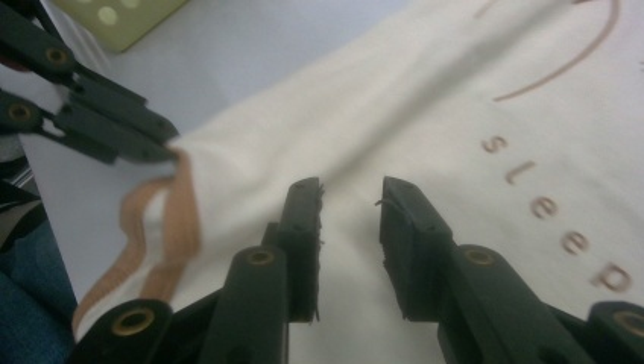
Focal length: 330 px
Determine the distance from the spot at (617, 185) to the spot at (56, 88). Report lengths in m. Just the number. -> 0.282
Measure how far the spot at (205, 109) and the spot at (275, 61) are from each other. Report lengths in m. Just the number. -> 0.043
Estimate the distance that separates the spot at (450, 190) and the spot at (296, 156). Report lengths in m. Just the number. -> 0.059
